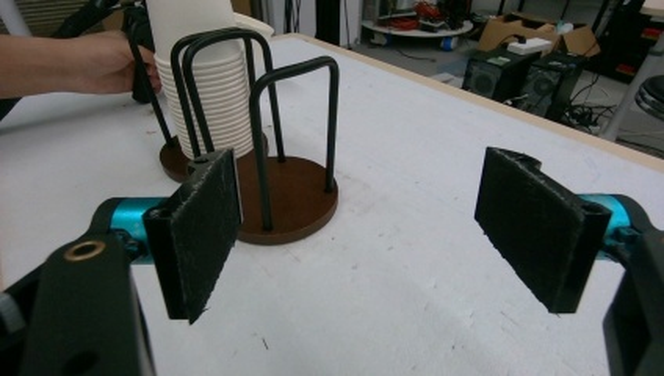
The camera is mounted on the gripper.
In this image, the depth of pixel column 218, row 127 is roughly 12 in.
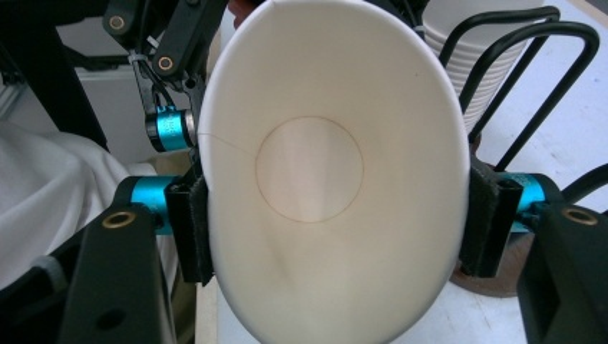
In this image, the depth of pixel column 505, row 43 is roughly 6 in.
